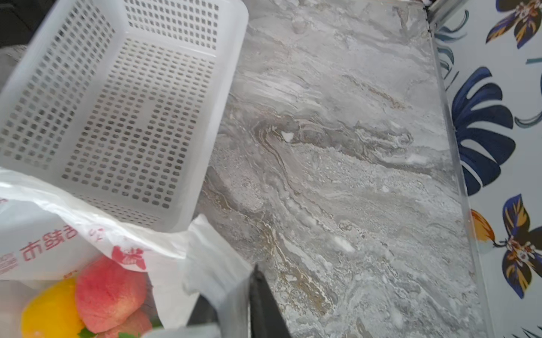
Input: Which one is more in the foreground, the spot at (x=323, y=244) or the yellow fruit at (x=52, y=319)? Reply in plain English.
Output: It looks like the yellow fruit at (x=52, y=319) is nearer.
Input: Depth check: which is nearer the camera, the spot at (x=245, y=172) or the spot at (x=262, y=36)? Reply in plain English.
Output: The spot at (x=245, y=172), by the look of it.
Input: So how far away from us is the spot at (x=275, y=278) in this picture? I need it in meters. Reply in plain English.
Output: I'd estimate 0.390 metres.
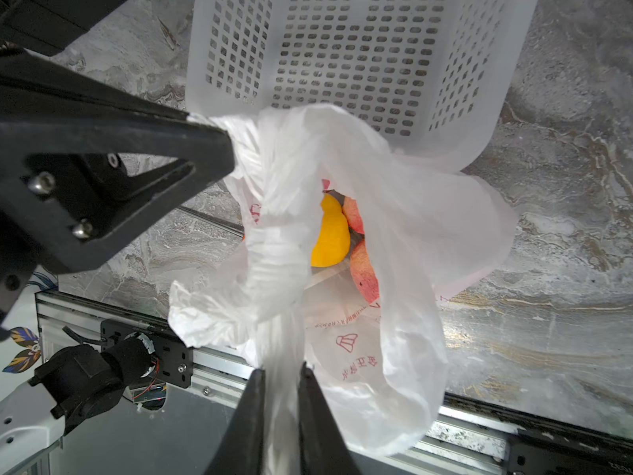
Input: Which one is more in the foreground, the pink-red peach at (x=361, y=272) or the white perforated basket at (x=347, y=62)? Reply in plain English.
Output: It looks like the pink-red peach is nearer.
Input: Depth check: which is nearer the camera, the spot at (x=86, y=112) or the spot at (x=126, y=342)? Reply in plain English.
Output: The spot at (x=86, y=112), by the look of it.
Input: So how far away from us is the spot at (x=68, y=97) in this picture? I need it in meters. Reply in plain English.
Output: I'd estimate 0.082 metres.
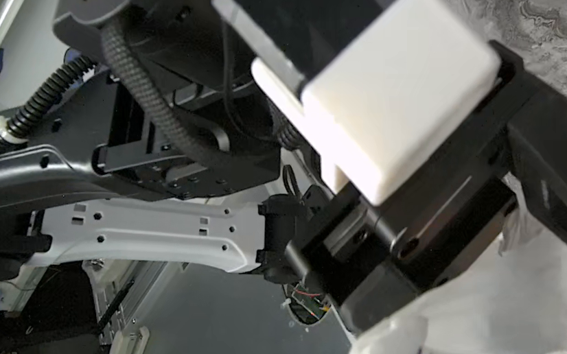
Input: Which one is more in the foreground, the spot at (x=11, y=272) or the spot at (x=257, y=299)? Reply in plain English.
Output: It looks like the spot at (x=11, y=272) is nearer.
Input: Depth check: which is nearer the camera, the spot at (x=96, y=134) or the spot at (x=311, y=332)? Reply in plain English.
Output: The spot at (x=96, y=134), by the look of it.
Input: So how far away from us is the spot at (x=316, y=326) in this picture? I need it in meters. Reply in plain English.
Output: I'd estimate 0.640 metres.
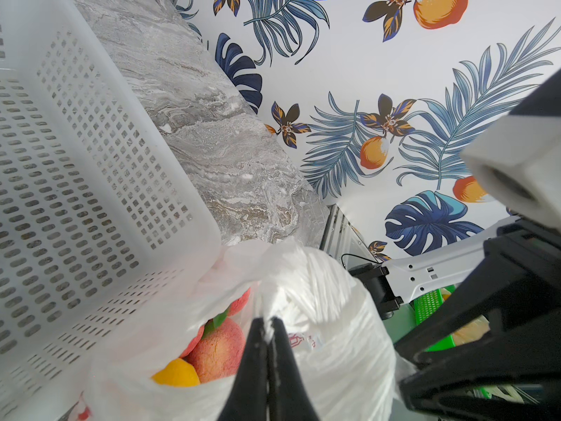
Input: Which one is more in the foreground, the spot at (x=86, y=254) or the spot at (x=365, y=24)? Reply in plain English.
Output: It looks like the spot at (x=86, y=254) is nearer.
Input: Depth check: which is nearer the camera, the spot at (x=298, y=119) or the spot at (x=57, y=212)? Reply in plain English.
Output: The spot at (x=57, y=212), by the look of it.
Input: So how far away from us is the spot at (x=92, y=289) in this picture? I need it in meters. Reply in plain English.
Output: I'd estimate 0.243 metres.
